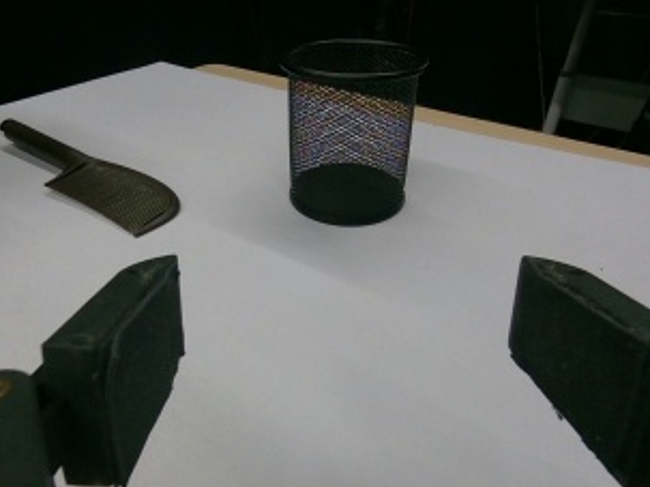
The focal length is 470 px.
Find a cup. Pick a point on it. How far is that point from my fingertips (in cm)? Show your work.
Where the fingertips would meet: pixel (342, 281), depth ≈ 11.2 cm
Cup: pixel (352, 76), depth ≈ 24.9 cm
Ahead = object depth - fingertip depth = 24.9 - 11.2 = 13.7 cm
Right of the fingertips ≈ 1.6 cm
Down from the fingertips ≈ -10.2 cm
Distance = √(ahead² + right² + down²) = √(13.7² + 1.6² + (-10.2)²) = 17.2 cm
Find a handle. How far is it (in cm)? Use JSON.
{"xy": [61, 155], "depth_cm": 36.7}
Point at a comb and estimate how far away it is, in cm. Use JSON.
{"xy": [119, 192], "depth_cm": 33.4}
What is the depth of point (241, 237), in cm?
30.0
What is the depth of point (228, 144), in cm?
41.7
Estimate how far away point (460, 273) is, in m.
0.270
